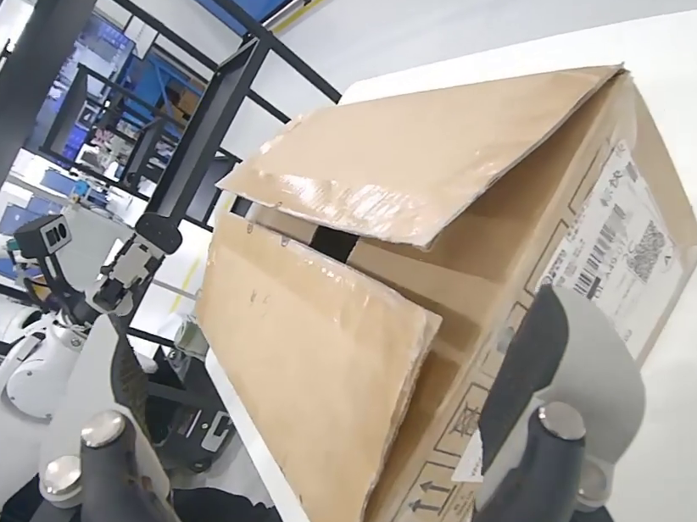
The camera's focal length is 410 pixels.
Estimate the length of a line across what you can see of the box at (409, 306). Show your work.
True size ≈ 27.9 cm
Endpoints: (243, 401), (670, 159)
Size in pixels = √((670 − 243)² + (401 − 159)²) = 491 px
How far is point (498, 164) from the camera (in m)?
0.156
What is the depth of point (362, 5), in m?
2.522
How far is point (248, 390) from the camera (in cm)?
27.2
